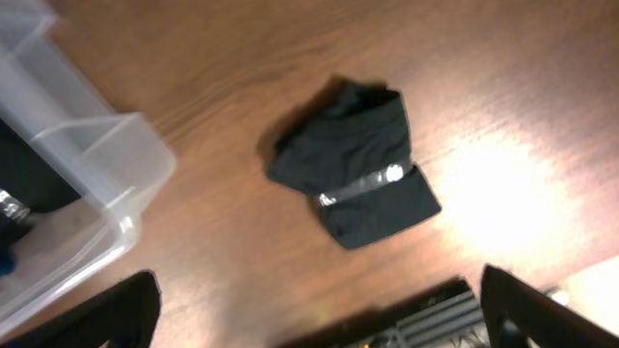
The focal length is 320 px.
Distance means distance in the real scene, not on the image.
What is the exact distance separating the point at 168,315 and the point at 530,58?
43.5cm

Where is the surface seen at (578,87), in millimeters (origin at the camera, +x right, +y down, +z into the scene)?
(233, -75, 272)

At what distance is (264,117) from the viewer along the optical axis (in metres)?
0.27

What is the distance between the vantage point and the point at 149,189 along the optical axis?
0.27 m

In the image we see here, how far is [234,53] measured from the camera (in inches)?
9.92

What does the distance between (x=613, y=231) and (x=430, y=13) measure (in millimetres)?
297

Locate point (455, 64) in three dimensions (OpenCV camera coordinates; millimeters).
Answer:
(122, -91, 262)

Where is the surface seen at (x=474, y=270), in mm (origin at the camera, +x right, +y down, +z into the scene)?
(177, 104, 339)

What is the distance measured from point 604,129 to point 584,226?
0.10 m

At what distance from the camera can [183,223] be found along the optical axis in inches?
12.04

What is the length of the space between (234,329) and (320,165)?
0.729 ft

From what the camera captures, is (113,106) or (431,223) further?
(431,223)

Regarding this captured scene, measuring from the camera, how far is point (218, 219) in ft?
1.00

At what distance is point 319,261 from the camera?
0.33 metres

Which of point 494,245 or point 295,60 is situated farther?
point 494,245

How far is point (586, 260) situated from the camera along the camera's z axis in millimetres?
337

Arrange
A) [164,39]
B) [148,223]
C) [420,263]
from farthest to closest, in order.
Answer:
[420,263], [148,223], [164,39]

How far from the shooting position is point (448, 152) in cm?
28.9

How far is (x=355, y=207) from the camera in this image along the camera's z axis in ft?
0.97

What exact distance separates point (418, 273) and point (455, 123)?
0.16 metres

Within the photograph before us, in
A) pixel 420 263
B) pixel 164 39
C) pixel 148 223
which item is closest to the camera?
pixel 164 39

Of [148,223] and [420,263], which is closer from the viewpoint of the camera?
[148,223]

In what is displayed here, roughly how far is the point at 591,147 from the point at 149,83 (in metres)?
0.40
